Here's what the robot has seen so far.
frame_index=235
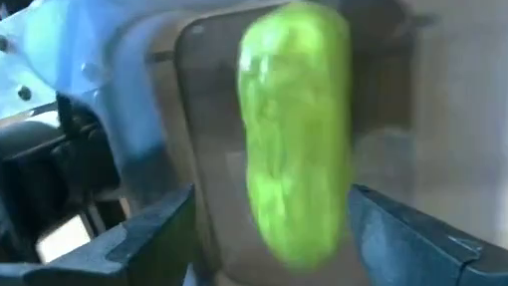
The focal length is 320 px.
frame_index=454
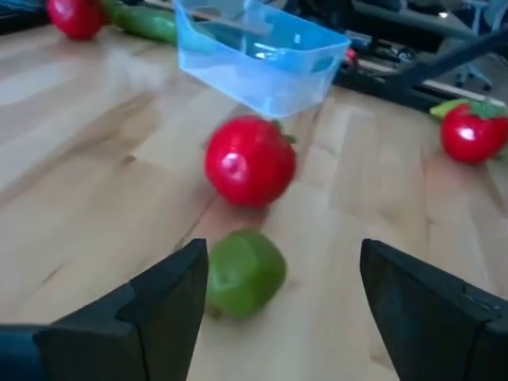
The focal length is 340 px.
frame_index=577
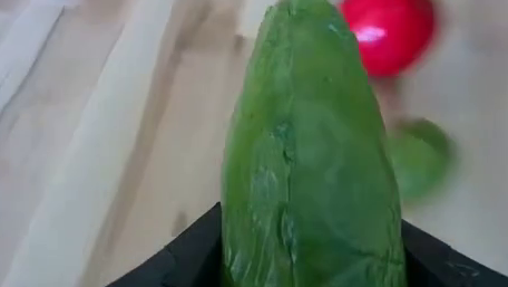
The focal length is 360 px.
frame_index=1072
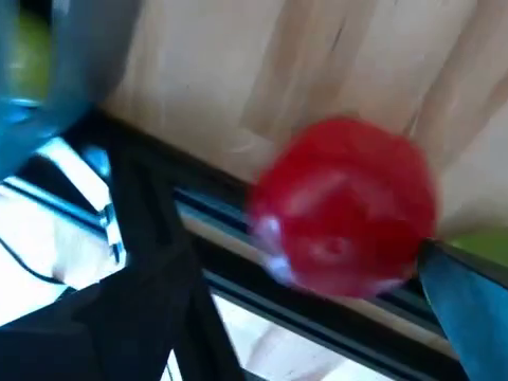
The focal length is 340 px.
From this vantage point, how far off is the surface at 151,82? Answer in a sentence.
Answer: The surface at 151,82 sits 16.9 centimetres from the camera.
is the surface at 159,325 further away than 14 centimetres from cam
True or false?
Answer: false
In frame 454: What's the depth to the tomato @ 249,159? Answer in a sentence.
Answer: The distance from the camera to the tomato @ 249,159 is 23.6 centimetres.
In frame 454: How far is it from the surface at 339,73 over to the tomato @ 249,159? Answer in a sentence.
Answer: The Euclidean distance from the surface at 339,73 to the tomato @ 249,159 measures 35.3 centimetres.
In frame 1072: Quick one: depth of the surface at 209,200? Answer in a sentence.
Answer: The surface at 209,200 is at a depth of 17.9 centimetres.
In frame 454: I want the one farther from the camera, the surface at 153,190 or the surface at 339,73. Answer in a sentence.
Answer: Given the surface at 153,190 and the surface at 339,73, the farther one from the lens is the surface at 339,73.
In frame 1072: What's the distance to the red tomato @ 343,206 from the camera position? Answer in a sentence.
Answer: The picture puts the red tomato @ 343,206 at a depth of 11.5 centimetres.
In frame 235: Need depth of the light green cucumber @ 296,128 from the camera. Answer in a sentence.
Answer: In camera coordinates, the light green cucumber @ 296,128 has a depth of 12.6 centimetres.
